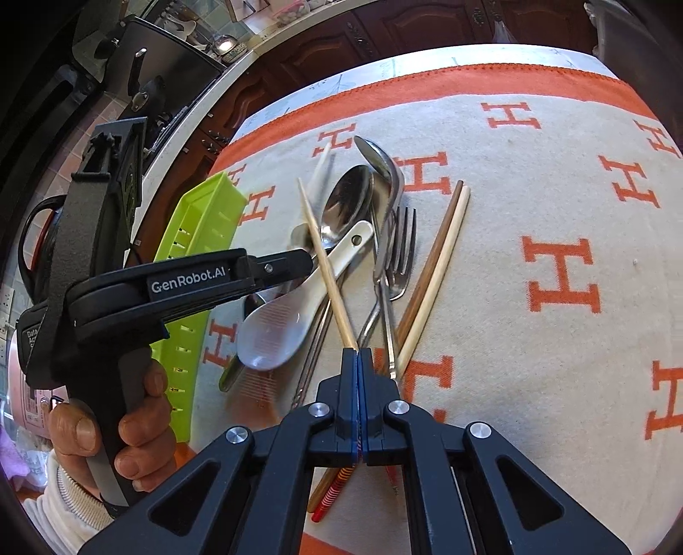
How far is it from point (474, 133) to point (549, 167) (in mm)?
68

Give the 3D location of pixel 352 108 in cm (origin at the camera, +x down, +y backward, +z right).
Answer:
(-21.3, -24.9, -0.1)

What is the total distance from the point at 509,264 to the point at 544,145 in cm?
10.9

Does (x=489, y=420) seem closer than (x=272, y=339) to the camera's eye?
Yes

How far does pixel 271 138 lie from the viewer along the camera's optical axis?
311 mm

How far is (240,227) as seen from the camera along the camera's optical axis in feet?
0.86

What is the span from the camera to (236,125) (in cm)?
56.4

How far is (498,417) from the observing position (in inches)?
4.18

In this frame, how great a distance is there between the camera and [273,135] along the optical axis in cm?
31.2

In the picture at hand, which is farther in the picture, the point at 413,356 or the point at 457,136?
the point at 457,136

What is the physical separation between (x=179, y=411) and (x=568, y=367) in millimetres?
307

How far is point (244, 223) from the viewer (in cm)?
25.9

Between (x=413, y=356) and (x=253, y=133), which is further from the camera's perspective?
(x=253, y=133)

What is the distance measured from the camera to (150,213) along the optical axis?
1.273 feet

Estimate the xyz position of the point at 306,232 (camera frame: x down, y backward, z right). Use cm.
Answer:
(-4.5, -19.1, -3.6)

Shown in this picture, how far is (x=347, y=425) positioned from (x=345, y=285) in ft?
0.36

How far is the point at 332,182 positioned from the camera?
215mm
